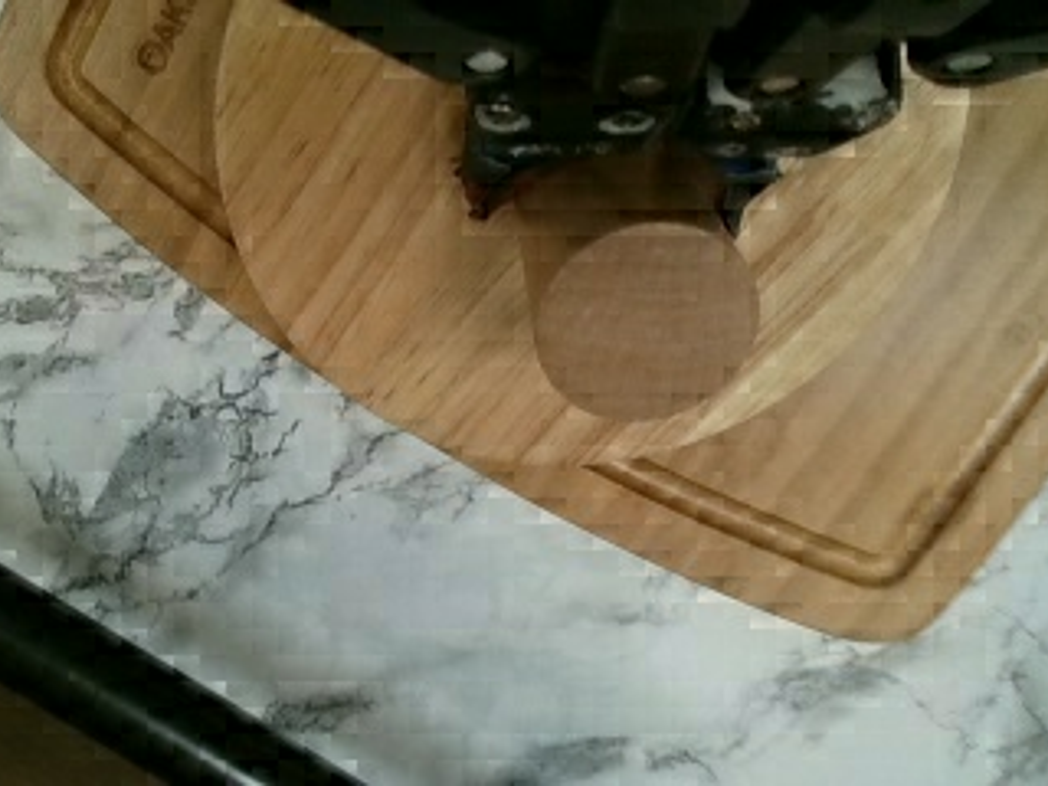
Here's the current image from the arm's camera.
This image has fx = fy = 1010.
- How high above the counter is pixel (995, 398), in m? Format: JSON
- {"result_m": 0.018}
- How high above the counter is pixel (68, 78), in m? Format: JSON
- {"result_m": 0.018}
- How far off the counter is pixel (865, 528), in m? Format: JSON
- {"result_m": 0.018}
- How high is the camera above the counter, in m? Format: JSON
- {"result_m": 0.286}
